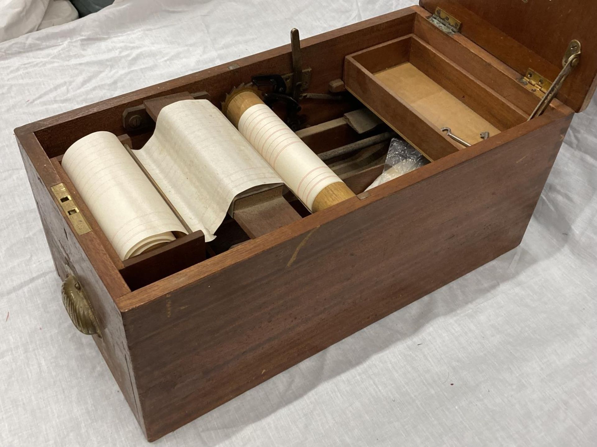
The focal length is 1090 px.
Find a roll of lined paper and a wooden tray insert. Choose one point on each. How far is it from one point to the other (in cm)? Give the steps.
Roll of lined paper: pixel (284, 152), depth ≈ 134.1 cm
Wooden tray insert: pixel (426, 95), depth ≈ 149.5 cm
Difference across the image ≈ 21.3 cm
Depth difference = 149.5 - 134.1 = 15.4 cm
Total distance = √(difference across the image² + depth difference²) = √(21.3² + 15.4²) = 26.3 cm
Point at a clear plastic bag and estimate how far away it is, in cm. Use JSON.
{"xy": [399, 161], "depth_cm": 148.2}
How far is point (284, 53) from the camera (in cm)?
141.7
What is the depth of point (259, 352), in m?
1.32
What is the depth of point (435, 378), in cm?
139.1
